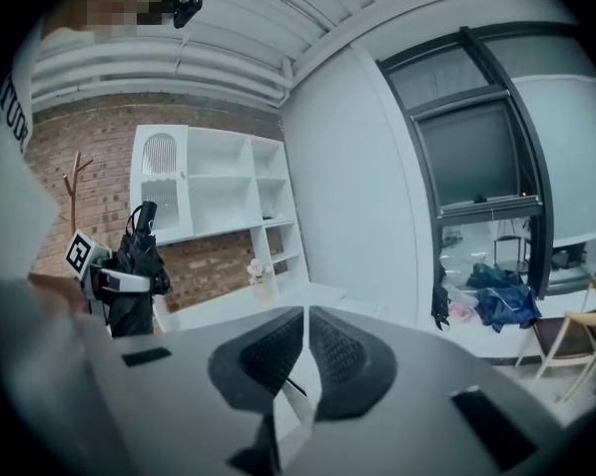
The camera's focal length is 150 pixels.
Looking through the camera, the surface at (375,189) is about 0.93 metres away.
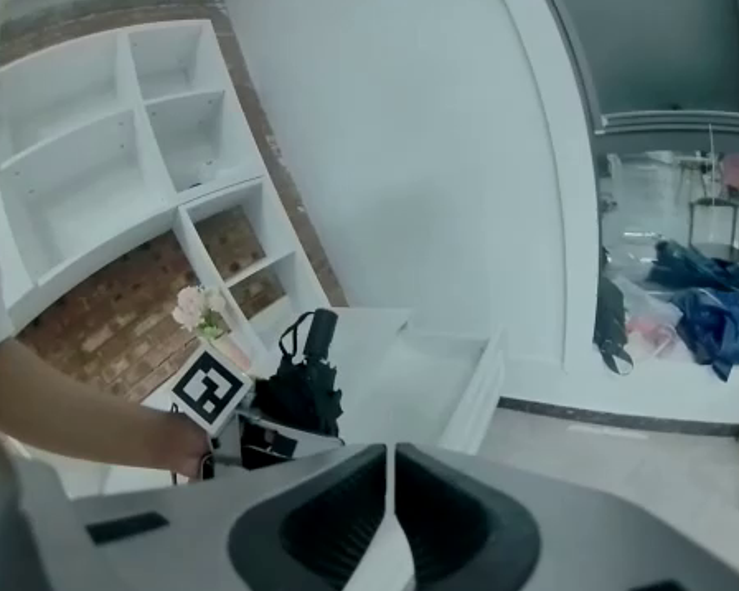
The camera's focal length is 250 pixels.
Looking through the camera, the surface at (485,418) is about 0.42 metres away.
